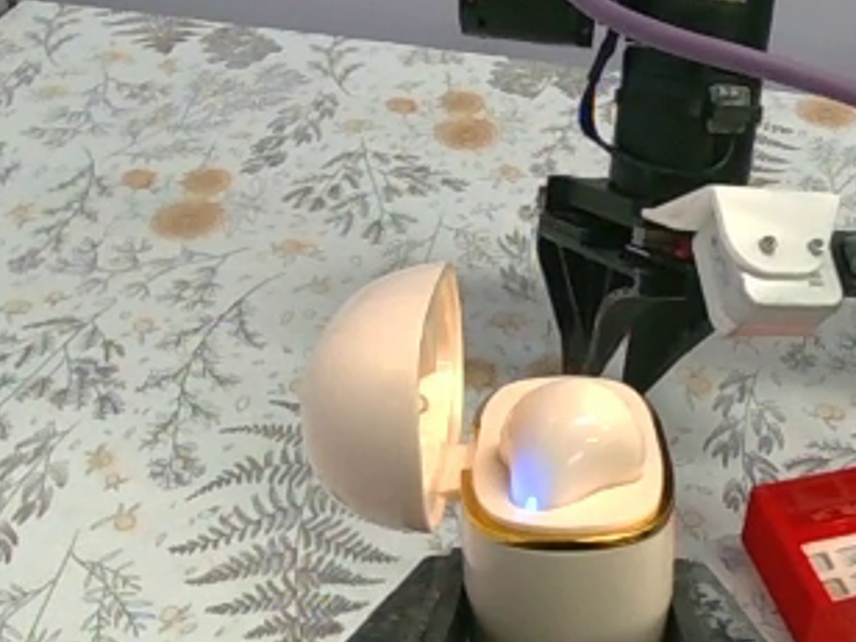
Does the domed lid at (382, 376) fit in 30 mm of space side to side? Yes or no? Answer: Yes
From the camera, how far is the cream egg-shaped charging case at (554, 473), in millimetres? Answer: Its depth is about 119 mm.
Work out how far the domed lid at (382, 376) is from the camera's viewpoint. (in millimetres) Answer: It's about 115 mm away.
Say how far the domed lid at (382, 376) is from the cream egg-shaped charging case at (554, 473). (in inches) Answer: Around 0.8 in, point to point.
